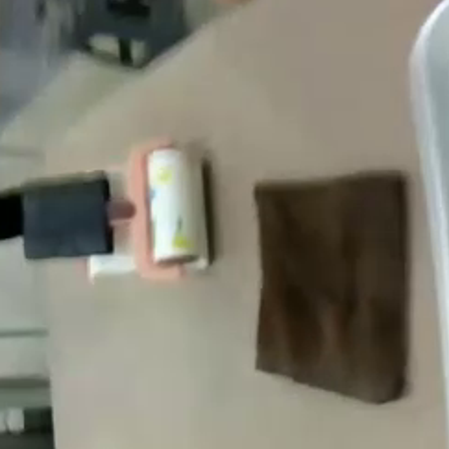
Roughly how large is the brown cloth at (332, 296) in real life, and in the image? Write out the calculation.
True span ≈ 15.5 cm
Endpoints: (331, 180), (333, 391)
Span in pixels = √((333 − 331)² + (391 − 180)²) = 211 px
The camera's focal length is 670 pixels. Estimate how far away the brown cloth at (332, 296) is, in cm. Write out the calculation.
Distance from the camera = focal length × true span ÷ span in pixels = 670 × 15.5 ÷ 211 = 49.2 cm
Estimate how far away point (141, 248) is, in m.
0.624
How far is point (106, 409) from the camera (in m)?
0.845
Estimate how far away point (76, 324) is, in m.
0.925
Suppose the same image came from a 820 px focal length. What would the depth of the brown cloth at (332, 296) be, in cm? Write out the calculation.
Distance from the camera = focal length × true span ÷ span in pixels = 820 × 15.5 ÷ 211 = 60.2 cm
